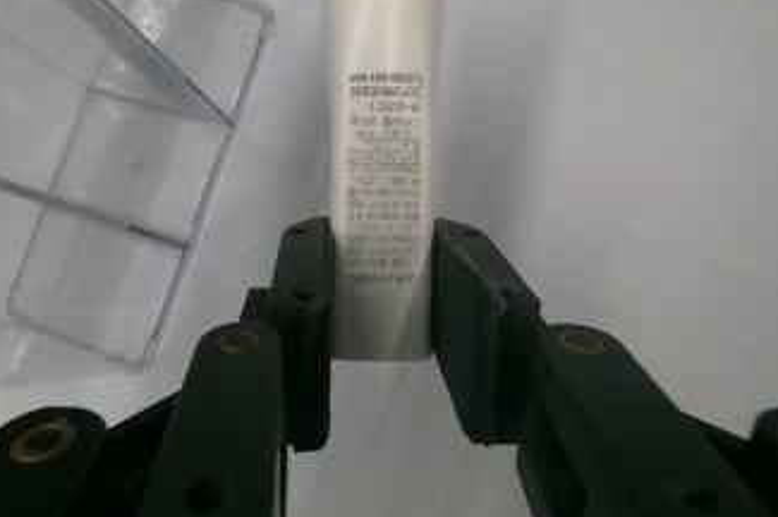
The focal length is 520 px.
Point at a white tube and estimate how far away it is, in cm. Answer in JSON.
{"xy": [381, 3], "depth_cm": 8.2}
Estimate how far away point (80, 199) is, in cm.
17.5
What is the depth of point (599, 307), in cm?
13.9
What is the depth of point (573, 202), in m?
0.14
